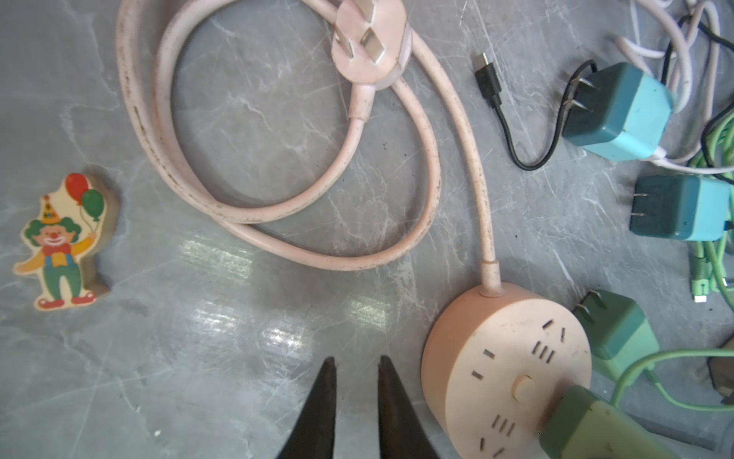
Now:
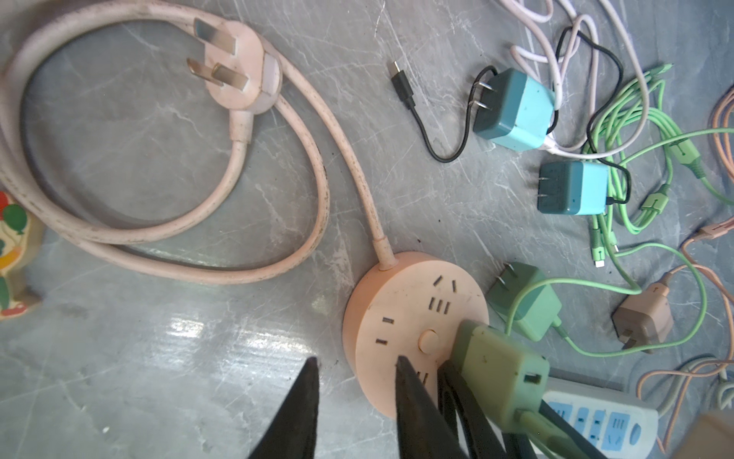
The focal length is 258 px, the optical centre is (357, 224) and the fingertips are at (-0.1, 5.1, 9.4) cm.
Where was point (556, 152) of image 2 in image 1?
[663, 164]
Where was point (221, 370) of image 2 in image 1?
[273, 382]
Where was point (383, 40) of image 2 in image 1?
[469, 28]
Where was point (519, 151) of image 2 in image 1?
[615, 161]
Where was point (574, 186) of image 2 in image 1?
[687, 206]
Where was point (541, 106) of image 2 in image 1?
[657, 109]
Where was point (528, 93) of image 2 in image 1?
[642, 93]
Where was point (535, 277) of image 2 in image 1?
[630, 312]
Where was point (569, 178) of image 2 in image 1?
[681, 197]
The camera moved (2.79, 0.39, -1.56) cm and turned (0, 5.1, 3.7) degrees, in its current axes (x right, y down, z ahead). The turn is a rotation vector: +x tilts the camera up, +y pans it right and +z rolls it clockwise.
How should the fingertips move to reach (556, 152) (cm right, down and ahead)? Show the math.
In image 1: (663, 164)
Lens distortion: small
With the camera's turn undone = (663, 164) rotated by (0, -5.1, -3.7) degrees = (609, 152)
Disparity in x = 609 - 556 = 53 px
Pixels from centre = 609 - 357 = 252 px
Depth = (focal length * move right - pixels from centre * move ahead) / disparity = (258 * 2.79 - 252 * (-1.56)) / 53 = (719.82 - (-393.12)) / 53 = 1112.94 / 53 = 21.0 cm
Right of the camera ≈ 16.3 cm
Down from the camera ≈ -5.5 cm
From the fingertips = (right, down, depth) - fingertips = (16.3, -5.5, 21.0) - (-0.1, 5.1, 9.4) = (16.4, -10.6, 11.6) cm
Would closing now pinch that exact spot? no
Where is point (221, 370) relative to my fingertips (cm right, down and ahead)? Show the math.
In image 1: (273, 382)
Lens distortion: small
With the camera's turn undone = (273, 382) rotated by (0, -5.1, -3.7) degrees = (258, 393)
Disparity in x = 258 - 221 = 37 px
Pixels from centre = 258 - 357 = -99 px
Depth = (focal length * move right - pixels from centre * move ahead) / disparity = (258 * 2.79 - (-99) * (-1.56)) / 37 = (719.82 - 154.44) / 37 = 565.38 / 37 = 15.3 cm
Right of the camera ≈ -8.1 cm
Down from the camera ≈ 8.1 cm
From the fingertips = (right, down, depth) - fingertips = (-8.1, 8.1, 15.3) - (-0.1, 5.1, 9.4) = (-8.0, 3.0, 5.9) cm
Would closing now pinch that exact spot? no
